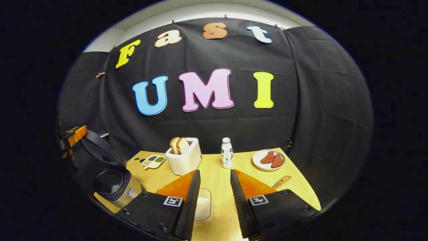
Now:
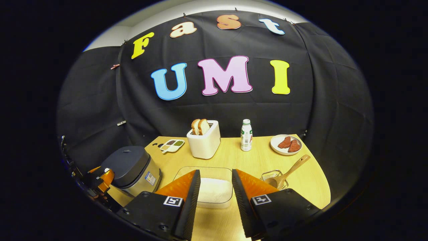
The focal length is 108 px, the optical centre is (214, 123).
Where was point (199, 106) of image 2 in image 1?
[179, 122]
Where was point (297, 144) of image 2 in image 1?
[280, 158]
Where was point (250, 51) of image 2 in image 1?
[234, 62]
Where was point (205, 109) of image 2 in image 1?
[185, 125]
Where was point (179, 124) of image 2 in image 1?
[160, 140]
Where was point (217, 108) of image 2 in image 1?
[198, 125]
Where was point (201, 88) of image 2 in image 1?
[181, 103]
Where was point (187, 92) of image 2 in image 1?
[167, 107]
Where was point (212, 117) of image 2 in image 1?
[192, 133]
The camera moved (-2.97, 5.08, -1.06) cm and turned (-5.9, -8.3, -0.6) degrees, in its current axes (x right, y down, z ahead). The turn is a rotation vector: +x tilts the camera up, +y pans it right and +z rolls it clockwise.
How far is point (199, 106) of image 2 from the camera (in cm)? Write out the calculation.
In image 1: (179, 122)
Lens distortion: small
Corrected for the turn = (179, 122) rotated by (5.9, 8.3, 0.6) degrees = (196, 111)
Shift in y = 111 - 106 = 5 px, too small to triangulate
Depth by eye: about 79.4 cm
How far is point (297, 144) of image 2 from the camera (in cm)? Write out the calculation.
In image 1: (280, 158)
Lens distortion: too large to triangulate
Depth by eye: about 49.6 cm
